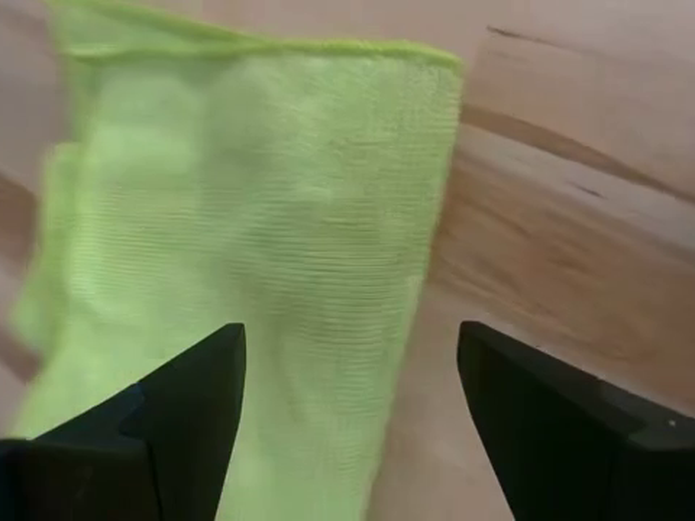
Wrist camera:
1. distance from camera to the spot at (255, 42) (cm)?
15.0 cm
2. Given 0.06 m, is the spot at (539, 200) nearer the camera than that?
no
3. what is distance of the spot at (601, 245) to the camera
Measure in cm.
12.2 cm
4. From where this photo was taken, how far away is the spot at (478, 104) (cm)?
13.0 cm
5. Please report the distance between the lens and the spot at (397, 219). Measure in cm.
13.5 cm
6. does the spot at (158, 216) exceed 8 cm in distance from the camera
yes
